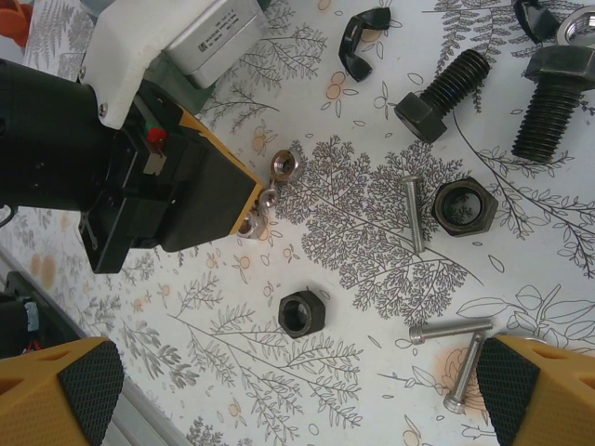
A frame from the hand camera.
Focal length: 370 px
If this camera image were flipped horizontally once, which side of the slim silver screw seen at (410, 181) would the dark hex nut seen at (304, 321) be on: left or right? right
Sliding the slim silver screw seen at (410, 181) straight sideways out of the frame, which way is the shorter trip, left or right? right
